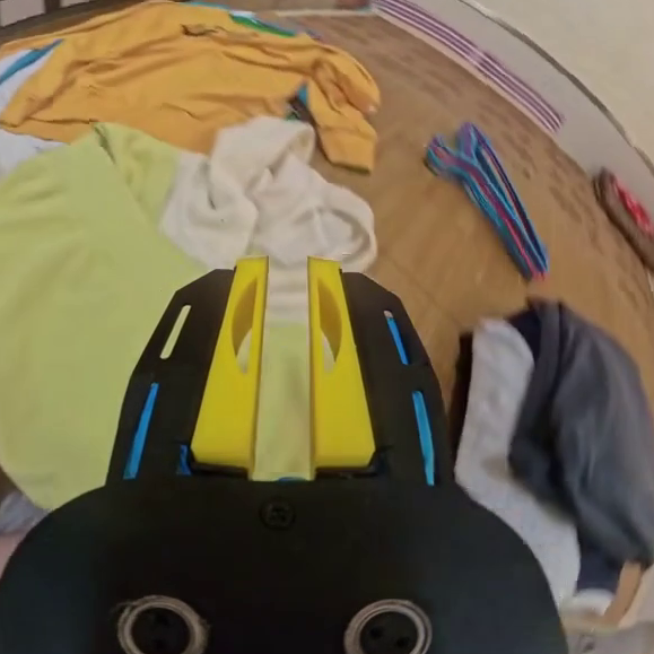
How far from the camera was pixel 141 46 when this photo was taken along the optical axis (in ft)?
1.27

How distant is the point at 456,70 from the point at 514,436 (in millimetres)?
1880

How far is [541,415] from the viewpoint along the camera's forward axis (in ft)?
0.92

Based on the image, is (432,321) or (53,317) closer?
(53,317)

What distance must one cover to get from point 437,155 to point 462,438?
0.58 meters

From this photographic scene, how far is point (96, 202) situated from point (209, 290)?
12.46 inches

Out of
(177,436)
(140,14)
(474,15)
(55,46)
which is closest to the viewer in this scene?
(177,436)

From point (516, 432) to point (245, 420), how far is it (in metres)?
0.30

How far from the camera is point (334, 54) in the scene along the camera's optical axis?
47.6 cm

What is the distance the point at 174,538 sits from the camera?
44 millimetres

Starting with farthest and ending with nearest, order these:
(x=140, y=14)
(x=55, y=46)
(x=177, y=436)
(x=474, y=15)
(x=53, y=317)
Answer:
(x=474, y=15) → (x=140, y=14) → (x=55, y=46) → (x=53, y=317) → (x=177, y=436)

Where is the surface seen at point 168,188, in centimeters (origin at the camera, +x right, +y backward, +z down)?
(-20.0, -34.0, -17.3)

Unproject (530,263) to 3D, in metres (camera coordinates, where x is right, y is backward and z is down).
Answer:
(0.443, -0.607, -0.114)

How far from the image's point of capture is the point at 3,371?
0.18 meters

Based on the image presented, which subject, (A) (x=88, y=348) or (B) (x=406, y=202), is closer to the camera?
(A) (x=88, y=348)

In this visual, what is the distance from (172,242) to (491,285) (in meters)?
0.55

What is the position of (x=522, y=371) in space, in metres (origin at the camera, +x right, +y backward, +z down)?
(0.235, -0.349, 0.061)

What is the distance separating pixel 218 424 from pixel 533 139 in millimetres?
1864

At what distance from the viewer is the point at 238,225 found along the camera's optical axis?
0.35 m

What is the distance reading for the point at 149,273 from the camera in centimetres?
28.2

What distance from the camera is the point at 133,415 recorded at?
63mm

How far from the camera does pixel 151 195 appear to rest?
1.078ft

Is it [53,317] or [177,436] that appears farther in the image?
[53,317]
